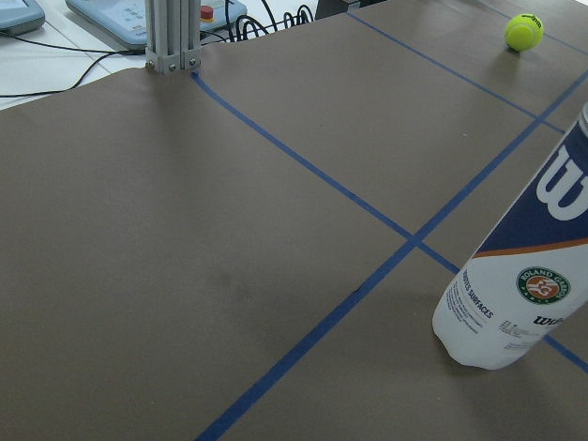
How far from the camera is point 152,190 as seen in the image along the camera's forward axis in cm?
42.3

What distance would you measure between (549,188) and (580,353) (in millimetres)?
224

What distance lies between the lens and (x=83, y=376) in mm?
295

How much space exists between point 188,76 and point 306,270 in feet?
1.071

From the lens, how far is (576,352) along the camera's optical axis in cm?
38.7

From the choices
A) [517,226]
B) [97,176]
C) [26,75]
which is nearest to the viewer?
[517,226]

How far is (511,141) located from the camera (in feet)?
2.021

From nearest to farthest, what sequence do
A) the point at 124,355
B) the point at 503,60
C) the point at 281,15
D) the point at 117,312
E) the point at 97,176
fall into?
the point at 124,355 < the point at 117,312 < the point at 97,176 < the point at 503,60 < the point at 281,15

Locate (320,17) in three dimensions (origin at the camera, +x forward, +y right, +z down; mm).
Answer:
(1018, 61, -474)

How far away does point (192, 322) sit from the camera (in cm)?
33.8

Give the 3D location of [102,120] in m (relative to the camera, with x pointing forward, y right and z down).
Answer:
(0.479, -0.210, -0.110)

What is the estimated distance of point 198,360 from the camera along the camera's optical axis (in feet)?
1.044

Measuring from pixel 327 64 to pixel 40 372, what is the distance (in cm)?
55.4

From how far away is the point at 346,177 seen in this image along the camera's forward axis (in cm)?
49.3

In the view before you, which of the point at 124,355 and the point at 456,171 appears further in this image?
the point at 456,171

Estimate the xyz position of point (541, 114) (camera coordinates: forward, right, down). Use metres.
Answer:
(0.690, 0.393, -0.167)

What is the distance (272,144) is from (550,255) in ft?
1.073

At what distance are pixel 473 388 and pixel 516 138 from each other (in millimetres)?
416

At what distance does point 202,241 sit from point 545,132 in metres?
0.548

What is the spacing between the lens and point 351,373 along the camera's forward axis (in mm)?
333

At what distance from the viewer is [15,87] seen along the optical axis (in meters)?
0.654

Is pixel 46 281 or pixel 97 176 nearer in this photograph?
pixel 46 281
